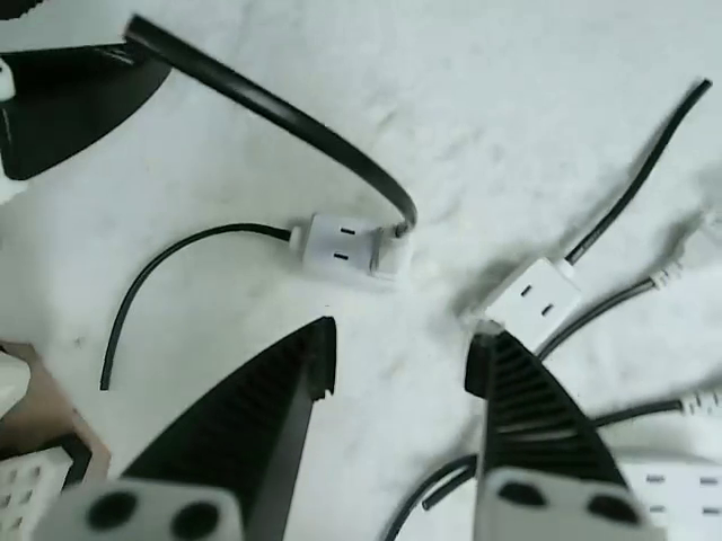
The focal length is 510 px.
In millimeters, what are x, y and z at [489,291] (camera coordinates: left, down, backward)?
(-63, 13, -241)

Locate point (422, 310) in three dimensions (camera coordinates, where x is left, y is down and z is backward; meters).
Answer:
(-0.032, 0.022, -0.239)

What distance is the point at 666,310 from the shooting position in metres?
0.239

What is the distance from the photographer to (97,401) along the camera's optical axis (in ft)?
0.754

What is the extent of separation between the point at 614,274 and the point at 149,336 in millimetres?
218

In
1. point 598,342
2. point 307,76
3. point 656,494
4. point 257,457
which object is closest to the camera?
point 257,457

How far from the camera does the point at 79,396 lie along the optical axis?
230mm

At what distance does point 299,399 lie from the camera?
109 mm

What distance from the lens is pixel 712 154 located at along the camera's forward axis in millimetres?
256

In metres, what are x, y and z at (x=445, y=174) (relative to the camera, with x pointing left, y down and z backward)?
(-0.045, -0.044, -0.253)

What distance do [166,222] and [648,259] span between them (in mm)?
231

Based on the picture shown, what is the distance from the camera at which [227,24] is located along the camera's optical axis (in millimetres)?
276

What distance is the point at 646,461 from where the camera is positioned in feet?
0.694

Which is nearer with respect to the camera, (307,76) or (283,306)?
(283,306)

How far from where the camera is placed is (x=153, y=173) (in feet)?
0.836

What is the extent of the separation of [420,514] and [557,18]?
0.259m

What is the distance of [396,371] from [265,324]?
0.210 ft

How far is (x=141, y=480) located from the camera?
7.9 cm

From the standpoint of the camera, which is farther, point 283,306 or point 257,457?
point 283,306

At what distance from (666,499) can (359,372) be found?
134 millimetres

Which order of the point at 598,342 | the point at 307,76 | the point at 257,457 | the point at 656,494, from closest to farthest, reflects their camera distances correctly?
1. the point at 257,457
2. the point at 656,494
3. the point at 598,342
4. the point at 307,76

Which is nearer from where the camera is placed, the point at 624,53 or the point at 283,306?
the point at 283,306

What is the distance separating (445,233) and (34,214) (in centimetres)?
19.8
